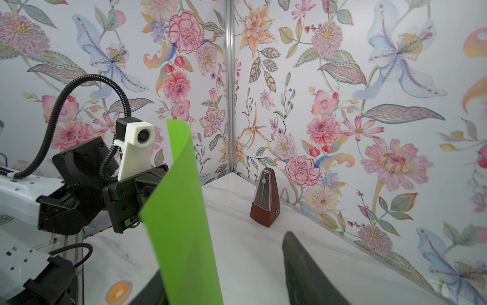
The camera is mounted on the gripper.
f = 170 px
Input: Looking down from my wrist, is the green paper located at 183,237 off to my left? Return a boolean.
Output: True
